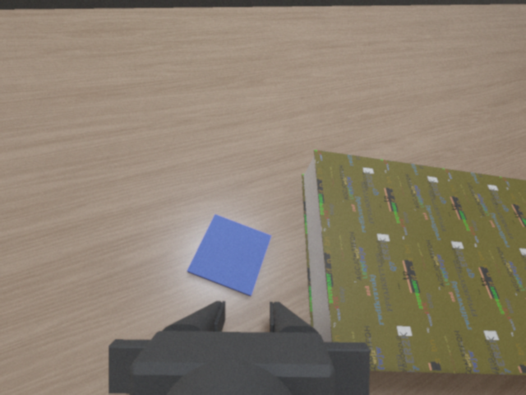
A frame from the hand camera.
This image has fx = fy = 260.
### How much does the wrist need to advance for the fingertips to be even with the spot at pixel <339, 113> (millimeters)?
Estimated 144 millimeters.

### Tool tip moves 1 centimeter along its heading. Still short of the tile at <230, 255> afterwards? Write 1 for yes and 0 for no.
1

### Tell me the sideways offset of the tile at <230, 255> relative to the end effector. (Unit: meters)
Close to 0.014 meters left.

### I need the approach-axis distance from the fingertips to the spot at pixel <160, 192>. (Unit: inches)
2.0 inches ahead.

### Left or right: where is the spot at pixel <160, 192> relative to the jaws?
I'm going with left.

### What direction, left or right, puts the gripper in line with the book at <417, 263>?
Right for the book at <417, 263>.

